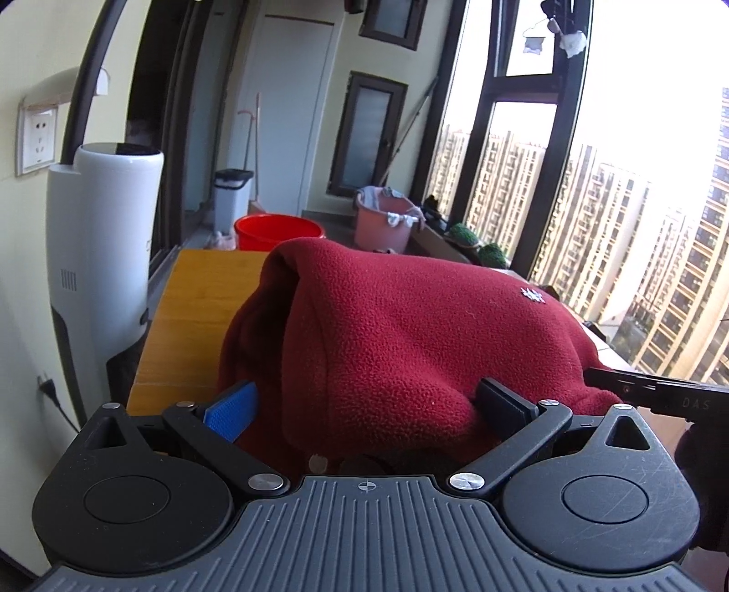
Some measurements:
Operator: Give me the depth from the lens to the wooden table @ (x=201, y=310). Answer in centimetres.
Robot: 31 cm
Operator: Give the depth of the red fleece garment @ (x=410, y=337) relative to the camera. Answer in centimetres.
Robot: 13 cm
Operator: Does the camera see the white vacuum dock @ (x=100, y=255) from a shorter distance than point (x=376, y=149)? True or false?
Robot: True
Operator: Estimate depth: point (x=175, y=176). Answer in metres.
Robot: 1.37 m
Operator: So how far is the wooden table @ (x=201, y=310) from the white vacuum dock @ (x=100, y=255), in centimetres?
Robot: 13 cm
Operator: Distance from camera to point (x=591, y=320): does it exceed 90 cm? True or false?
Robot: True
